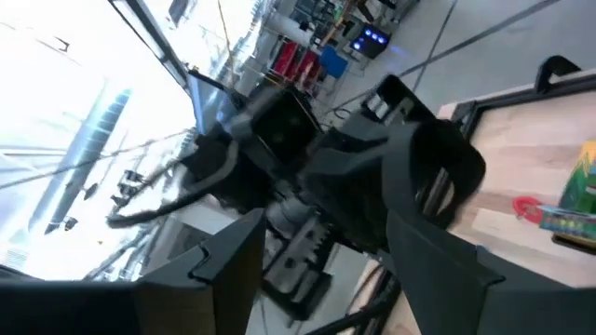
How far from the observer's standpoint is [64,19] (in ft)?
8.239

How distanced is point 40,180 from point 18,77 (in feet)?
3.388

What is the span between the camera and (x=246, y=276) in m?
0.080

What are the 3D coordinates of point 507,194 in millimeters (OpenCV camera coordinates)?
(373, 45, 532)

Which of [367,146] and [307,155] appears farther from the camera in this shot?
[307,155]

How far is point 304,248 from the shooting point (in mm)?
181

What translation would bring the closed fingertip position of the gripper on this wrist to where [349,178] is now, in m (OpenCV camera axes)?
(0.017, -0.014, 0.053)

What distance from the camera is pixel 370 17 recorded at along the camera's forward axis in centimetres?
476.8

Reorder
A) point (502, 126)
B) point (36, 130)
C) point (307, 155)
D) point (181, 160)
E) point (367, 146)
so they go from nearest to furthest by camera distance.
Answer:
1. point (367, 146)
2. point (307, 155)
3. point (181, 160)
4. point (502, 126)
5. point (36, 130)

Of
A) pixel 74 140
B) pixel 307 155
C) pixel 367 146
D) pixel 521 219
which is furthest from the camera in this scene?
pixel 74 140

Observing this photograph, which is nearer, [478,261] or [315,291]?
[478,261]

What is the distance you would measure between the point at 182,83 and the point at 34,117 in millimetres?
1463

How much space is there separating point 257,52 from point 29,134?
325.9 cm

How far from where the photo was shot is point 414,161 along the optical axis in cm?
13.0

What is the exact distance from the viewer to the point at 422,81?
3.033m

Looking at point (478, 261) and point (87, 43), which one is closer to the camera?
point (478, 261)

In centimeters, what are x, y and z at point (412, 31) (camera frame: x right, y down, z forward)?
(152.0, -183.7, 400.4)

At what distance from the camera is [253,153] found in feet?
0.718

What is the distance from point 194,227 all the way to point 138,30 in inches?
115.23

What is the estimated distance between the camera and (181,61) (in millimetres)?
3302

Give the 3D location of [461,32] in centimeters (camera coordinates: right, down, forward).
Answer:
(150.8, -126.4, 276.6)

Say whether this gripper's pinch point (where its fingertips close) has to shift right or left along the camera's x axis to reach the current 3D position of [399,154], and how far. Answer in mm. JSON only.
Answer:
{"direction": "right", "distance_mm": 33}

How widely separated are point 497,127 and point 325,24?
4.858m

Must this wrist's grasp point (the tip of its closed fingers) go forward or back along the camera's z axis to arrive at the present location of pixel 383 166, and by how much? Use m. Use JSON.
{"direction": "forward", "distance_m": 0.027}

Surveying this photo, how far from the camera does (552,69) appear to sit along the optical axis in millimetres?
536

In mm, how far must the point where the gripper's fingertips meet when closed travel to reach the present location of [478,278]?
56

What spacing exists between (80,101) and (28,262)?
1.716 metres
